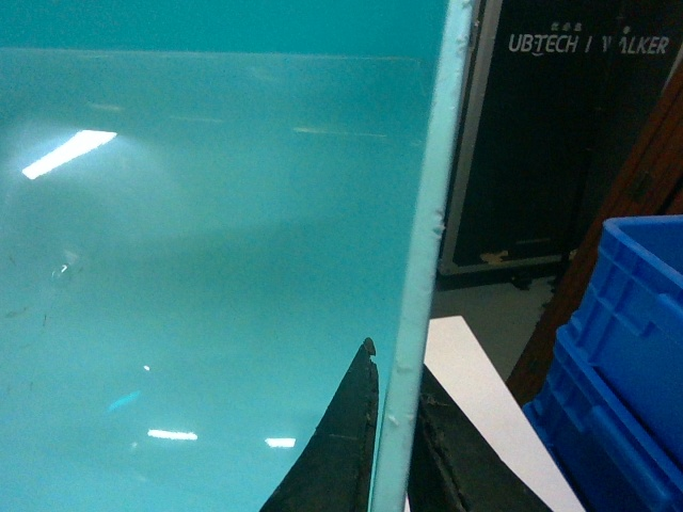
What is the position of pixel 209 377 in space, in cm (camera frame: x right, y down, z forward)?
(-5.4, 4.4, 16.5)

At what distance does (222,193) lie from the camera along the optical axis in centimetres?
17.6

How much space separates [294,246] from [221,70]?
8.3 cm

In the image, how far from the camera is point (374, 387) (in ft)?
0.268

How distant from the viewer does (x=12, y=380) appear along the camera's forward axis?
6.83 inches

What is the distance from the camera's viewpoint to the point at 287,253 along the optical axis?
0.168m

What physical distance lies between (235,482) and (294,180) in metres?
0.115

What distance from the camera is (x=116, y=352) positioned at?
17.4 cm

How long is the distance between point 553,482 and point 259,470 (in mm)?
385

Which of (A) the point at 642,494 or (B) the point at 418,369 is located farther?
(A) the point at 642,494

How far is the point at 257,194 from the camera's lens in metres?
0.173

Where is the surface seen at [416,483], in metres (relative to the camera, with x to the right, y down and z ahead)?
(0.013, 0.041, 0.080)

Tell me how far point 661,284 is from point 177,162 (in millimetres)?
458

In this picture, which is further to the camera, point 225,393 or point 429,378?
point 225,393

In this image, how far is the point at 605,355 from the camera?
1.631ft

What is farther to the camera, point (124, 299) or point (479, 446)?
point (124, 299)

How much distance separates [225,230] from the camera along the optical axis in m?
0.174

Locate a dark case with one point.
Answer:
(567,140)
